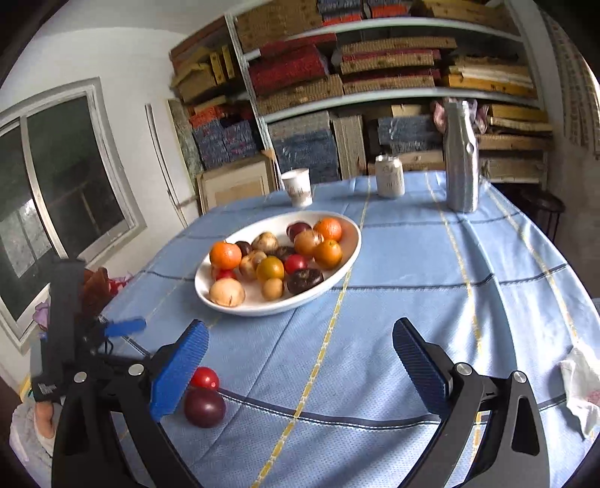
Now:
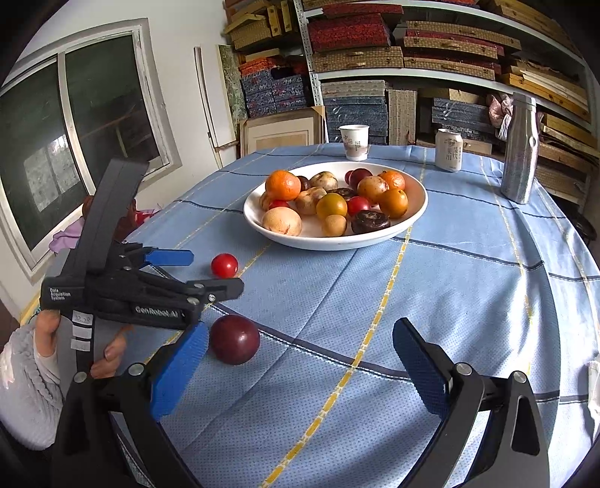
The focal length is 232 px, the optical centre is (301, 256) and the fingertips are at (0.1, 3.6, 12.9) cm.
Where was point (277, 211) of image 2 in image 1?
[219, 284]
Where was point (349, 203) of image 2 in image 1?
[285, 263]
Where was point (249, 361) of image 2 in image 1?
[211, 420]
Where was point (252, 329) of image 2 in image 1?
[211, 393]
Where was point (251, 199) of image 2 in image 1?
[201, 270]
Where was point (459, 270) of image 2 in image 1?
[398, 307]
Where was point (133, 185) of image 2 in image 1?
[79, 284]
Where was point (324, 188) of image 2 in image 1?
[264, 250]
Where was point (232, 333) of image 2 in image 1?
[196, 400]
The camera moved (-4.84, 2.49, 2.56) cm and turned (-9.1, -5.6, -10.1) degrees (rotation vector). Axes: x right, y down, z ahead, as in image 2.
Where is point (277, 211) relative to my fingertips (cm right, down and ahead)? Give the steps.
Match in image 1: (219, 284)
Lens distortion: too large to triangulate
Depth by eye ≈ 25.8 cm
Right of the camera = (x - centre x) × depth / focal length = (277 - 301) × 25.8 / 232 = -2.7 cm
Down from the camera = (y - centre y) × depth / focal length = (211 - 256) × 25.8 / 232 = -5.0 cm
Offset = (right, down, depth) - fingertips = (-2.7, -5.0, 25.8) - (0.1, 3.6, 12.9) = (-2.8, -8.6, 12.9) cm
Between the fingers? no
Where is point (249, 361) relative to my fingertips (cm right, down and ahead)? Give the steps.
Match in image 1: (211, 420)
Lens distortion: too large to triangulate
Depth by eye ≈ 16.9 cm
Right of the camera ≈ -4.2 cm
Down from the camera ≈ 8.5 cm
Offset = (right, down, depth) - fingertips = (-4.2, 8.5, 16.9) - (0.1, 3.6, 12.9) = (-4.3, 4.9, 4.0) cm
Between the fingers? no
